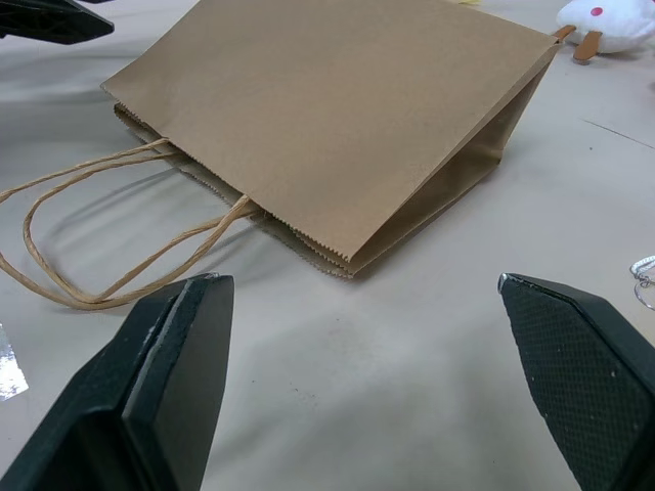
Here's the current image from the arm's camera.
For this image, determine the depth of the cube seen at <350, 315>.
not found

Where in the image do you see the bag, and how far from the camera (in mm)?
<337, 112>, 175 millimeters

